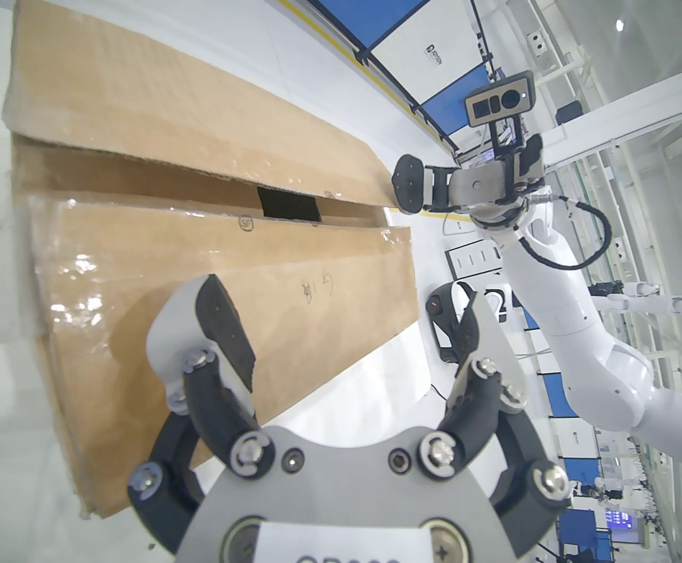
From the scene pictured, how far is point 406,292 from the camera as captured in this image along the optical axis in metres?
0.327

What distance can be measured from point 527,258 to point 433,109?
4.138m

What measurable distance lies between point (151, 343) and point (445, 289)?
7.624ft

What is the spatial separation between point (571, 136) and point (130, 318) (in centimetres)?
621.8

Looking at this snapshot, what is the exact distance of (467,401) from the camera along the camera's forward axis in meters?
0.076

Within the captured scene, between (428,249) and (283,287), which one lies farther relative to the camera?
(428,249)

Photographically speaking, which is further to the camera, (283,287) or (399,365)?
(399,365)

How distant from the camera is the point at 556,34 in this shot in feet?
12.790

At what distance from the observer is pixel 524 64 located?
4.099 m

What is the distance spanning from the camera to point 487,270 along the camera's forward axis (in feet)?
9.520

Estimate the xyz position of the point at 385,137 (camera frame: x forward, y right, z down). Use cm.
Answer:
(249.0, 39.4, -143.3)

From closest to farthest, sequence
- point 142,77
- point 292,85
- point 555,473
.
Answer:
point 555,473, point 142,77, point 292,85

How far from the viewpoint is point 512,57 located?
408.1cm

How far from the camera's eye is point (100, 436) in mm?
88

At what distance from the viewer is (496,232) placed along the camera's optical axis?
328mm

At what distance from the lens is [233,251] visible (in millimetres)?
152

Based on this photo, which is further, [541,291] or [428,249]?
[428,249]

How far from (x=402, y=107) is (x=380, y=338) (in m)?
3.672

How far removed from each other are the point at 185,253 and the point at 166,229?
0.015 meters

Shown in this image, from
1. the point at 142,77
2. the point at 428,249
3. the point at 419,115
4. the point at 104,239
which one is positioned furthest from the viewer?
the point at 419,115

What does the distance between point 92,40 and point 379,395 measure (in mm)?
558

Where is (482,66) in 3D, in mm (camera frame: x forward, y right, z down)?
(2843, 1622, -2550)

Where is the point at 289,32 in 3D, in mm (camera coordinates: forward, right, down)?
(1628, -387, -1688)
